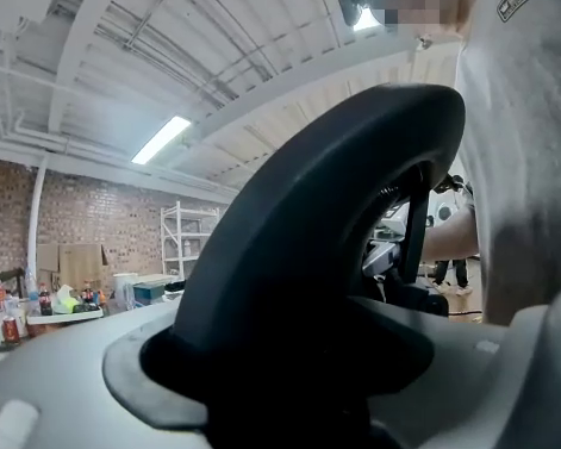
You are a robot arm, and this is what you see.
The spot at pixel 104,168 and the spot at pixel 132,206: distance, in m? 0.830 m
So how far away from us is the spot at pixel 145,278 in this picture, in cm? 246.5 cm
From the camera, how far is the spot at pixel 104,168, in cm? 210.2 cm
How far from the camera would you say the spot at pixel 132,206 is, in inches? 102.1 in
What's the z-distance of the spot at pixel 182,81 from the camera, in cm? 152.2 cm
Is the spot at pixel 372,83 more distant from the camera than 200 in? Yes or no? no
